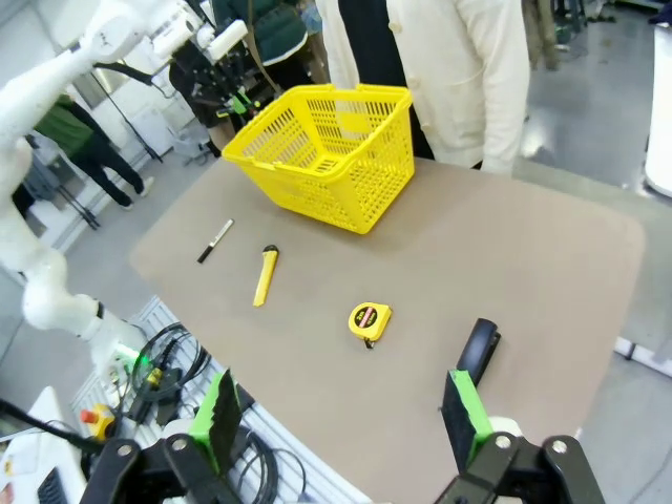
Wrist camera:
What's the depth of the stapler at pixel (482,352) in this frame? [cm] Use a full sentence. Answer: From where the picture was taken, the stapler at pixel (482,352) is about 45.0 cm away.
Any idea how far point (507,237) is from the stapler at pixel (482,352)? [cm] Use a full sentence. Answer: Taking depth into account, point (507,237) and the stapler at pixel (482,352) are 22.9 cm apart.
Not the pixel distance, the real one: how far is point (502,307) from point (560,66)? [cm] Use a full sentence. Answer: Taking depth into account, point (502,307) and point (560,66) are 258.5 cm apart.
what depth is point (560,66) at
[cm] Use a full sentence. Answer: In this image, the depth of point (560,66) is roughly 212.5 cm.
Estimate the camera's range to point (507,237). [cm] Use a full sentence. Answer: Point (507,237) lies at roughly 58.5 cm from the camera.
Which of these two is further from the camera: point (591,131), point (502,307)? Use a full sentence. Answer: In terms of distance to the camera, between point (591,131) and point (502,307) the larger belongs to point (591,131).
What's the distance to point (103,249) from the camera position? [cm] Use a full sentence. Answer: The distance between the camera and point (103,249) comes out to 320.3 cm.
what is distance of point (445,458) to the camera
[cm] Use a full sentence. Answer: The camera sees point (445,458) at a depth of 44.2 cm.
